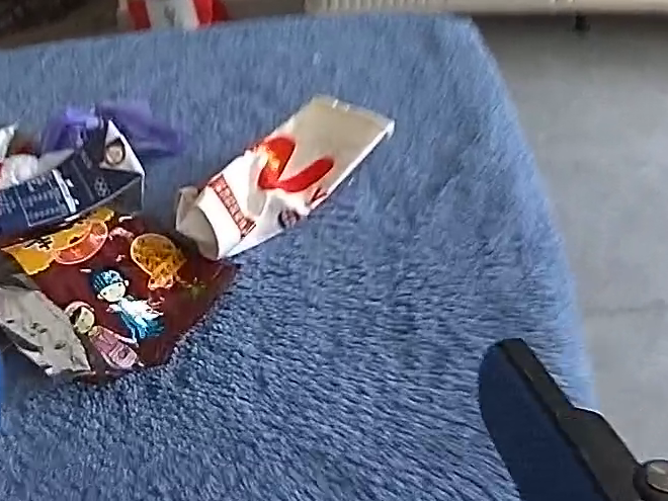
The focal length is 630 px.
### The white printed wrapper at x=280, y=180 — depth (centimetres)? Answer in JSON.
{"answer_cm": 32.0}

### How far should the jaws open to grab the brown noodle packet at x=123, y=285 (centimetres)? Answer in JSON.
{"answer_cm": 8.5}

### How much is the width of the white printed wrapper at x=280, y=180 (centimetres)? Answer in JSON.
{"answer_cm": 4.5}

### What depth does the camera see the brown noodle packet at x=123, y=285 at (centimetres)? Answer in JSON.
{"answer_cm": 26.7}

